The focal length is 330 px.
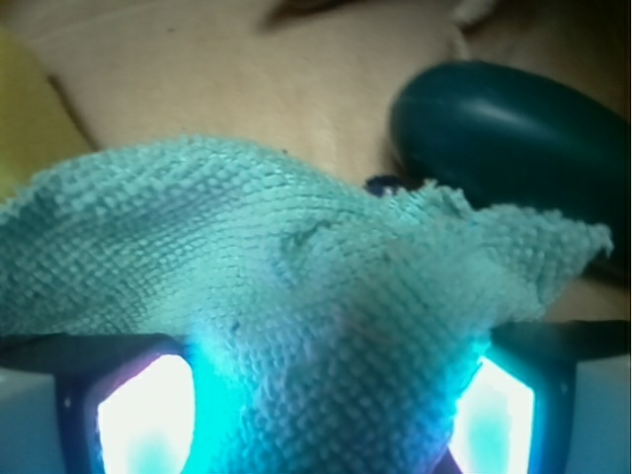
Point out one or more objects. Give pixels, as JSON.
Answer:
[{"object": "blue cloth", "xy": [296, 296]}]

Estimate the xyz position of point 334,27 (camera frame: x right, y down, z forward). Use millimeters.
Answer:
(8, -52, 77)

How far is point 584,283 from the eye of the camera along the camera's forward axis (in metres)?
0.07

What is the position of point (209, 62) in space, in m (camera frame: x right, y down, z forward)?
(-0.022, -0.043, 0.077)

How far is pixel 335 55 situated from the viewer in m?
0.08

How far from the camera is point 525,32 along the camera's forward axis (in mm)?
71

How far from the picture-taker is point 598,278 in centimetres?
6.6

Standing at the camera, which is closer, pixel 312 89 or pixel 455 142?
pixel 455 142

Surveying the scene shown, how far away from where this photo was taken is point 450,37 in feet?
0.25

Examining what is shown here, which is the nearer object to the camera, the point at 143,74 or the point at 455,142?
the point at 455,142

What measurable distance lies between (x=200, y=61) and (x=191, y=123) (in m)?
0.02

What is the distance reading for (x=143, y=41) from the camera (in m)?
0.08

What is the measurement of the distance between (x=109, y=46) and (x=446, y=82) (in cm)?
8.1

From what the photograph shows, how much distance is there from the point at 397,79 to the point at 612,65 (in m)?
0.06

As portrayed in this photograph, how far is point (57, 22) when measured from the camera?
0.255 ft

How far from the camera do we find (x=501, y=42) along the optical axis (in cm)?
7.1

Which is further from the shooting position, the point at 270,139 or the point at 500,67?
the point at 270,139

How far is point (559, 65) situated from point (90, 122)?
11.5 centimetres
